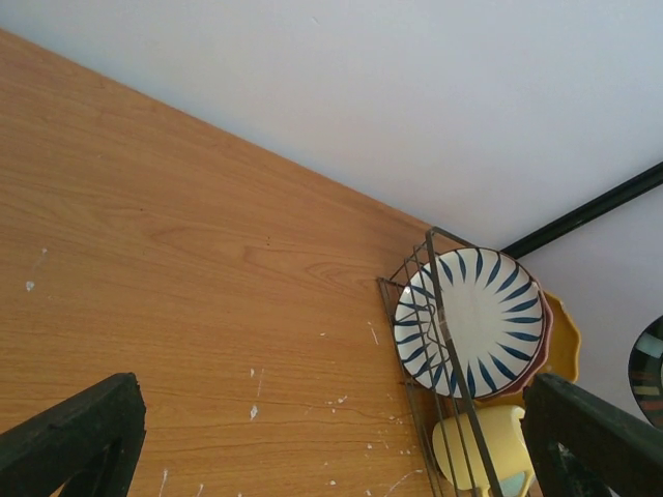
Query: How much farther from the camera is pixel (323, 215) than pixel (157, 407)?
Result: 28.8 centimetres
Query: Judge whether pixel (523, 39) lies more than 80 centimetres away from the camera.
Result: No
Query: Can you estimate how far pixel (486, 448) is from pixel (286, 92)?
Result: 49.0 centimetres
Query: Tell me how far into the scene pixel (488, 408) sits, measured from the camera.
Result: 47.8 centimetres
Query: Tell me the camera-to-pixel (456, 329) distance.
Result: 53.4 centimetres
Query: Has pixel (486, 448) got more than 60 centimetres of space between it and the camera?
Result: No
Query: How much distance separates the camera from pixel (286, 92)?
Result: 55.1 centimetres
